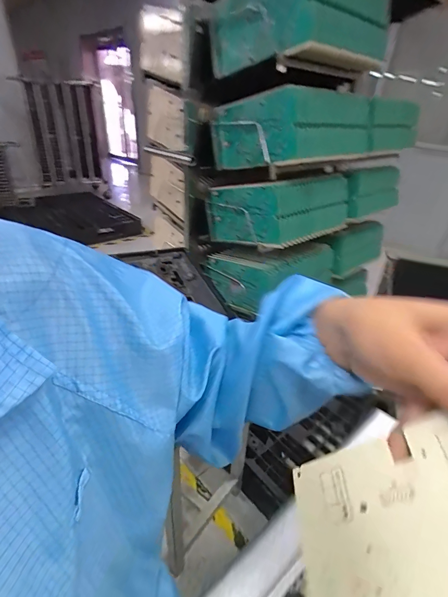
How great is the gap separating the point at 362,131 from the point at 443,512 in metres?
0.97

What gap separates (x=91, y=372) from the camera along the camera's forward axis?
22.0 cm

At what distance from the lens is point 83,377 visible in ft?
0.71

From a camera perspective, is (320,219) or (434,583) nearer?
(434,583)

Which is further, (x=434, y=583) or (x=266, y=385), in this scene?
(x=266, y=385)

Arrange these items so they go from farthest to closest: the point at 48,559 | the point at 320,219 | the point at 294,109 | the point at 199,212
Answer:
the point at 199,212 → the point at 320,219 → the point at 294,109 → the point at 48,559

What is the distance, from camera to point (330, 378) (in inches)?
9.59

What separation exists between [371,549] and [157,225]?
1.25 meters

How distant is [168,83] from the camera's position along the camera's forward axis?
0.93 meters

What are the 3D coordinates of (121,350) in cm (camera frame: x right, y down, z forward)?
(-7.8, 3.9, 25.2)

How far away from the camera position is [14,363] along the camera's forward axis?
17.0 cm

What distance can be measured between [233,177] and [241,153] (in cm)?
7.5

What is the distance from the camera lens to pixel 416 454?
188 mm

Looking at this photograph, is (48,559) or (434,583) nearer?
(434,583)

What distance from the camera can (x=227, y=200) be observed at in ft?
3.26

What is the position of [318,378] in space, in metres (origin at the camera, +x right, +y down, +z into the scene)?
(0.068, 0.058, 0.240)

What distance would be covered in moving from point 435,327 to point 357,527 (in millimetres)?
125

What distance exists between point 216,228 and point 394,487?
0.95m

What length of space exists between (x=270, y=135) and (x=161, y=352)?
0.72 metres

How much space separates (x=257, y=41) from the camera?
72.2cm

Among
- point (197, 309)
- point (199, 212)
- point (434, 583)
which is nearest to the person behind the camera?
point (434, 583)

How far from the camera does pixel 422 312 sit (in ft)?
0.66

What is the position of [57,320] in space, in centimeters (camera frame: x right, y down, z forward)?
(-10.3, 1.4, 20.6)
